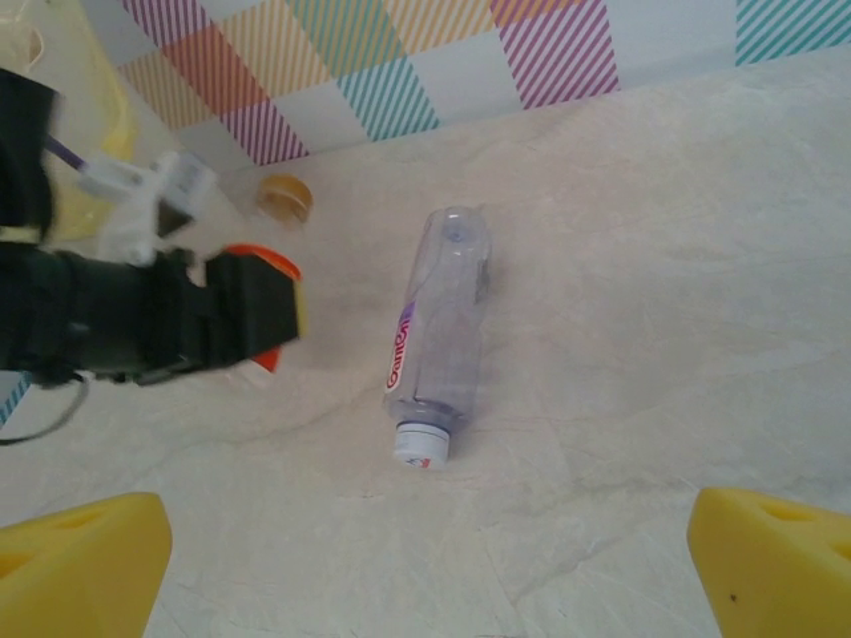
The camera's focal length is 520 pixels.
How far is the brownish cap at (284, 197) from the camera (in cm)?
55.4
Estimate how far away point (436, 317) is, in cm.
33.6
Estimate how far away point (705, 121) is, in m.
0.388
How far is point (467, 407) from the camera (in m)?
0.320
